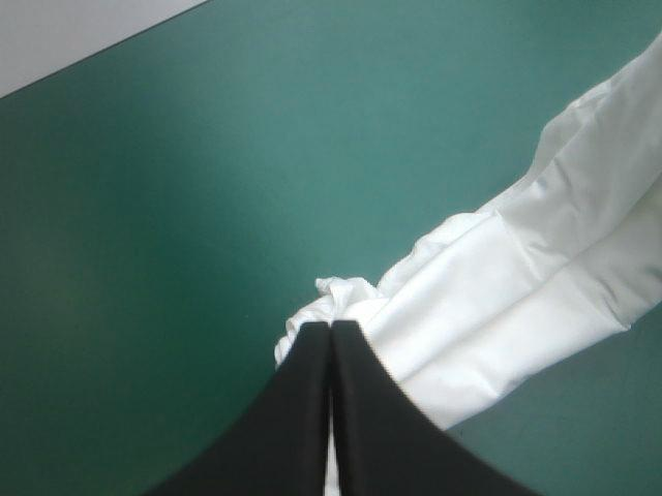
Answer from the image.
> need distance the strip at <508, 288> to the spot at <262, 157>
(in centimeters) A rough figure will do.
About 23 centimeters.
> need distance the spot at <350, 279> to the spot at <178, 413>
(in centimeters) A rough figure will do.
About 17 centimeters.
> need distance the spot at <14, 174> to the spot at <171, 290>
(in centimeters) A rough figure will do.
About 19 centimeters.
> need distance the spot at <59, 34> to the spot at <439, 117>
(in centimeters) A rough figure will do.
About 38 centimeters.
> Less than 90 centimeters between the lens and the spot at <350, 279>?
Yes.
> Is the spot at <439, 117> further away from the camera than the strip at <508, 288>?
Yes.
